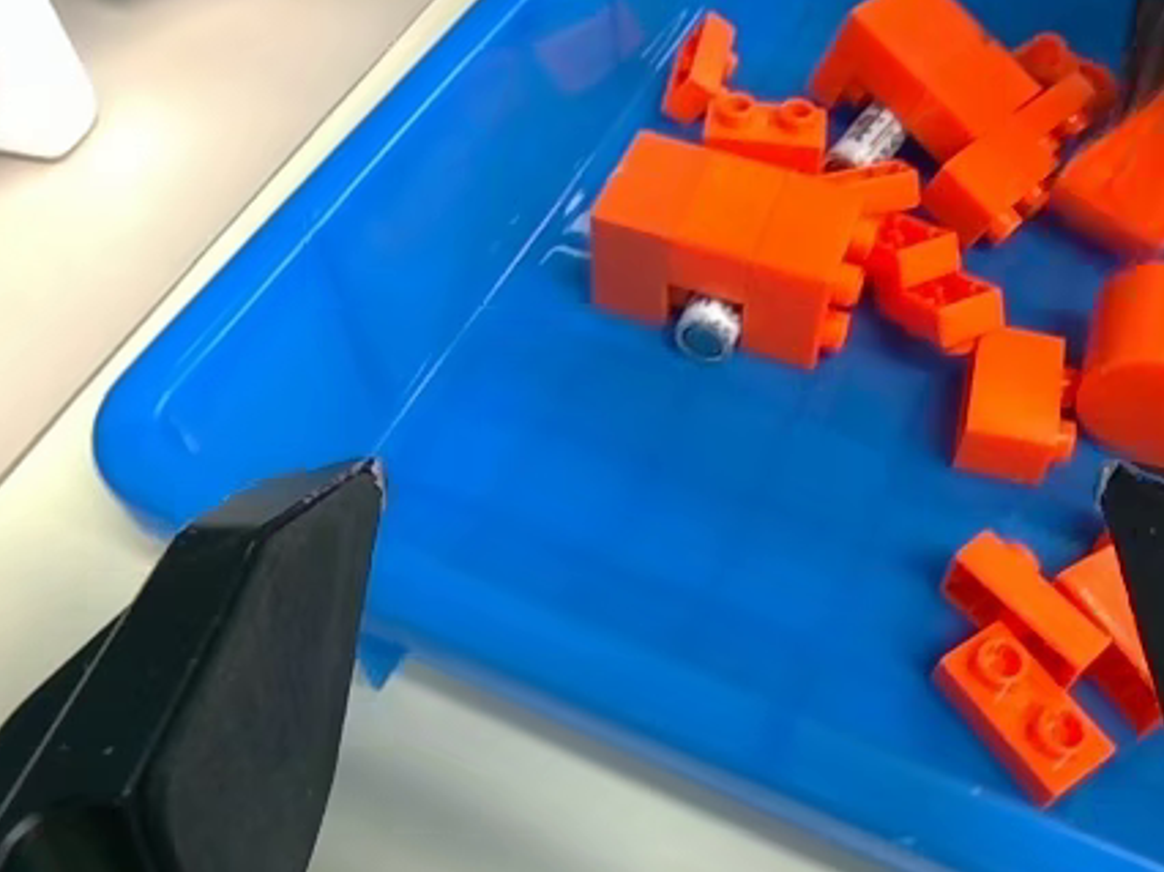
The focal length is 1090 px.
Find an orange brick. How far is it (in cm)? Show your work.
Position in the image: (993, 679)
Edge pixels: (965, 646), (1080, 781)
Apparent size = √((1080 − 965)² + (781 − 646)²) = 177 px
True size ≈ 2.8 cm
Distance = focal length × true size / apparent size = 1090 × 2.8 / 177 = 17.2 cm
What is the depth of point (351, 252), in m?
0.197
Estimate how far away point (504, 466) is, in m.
0.224
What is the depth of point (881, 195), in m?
0.250
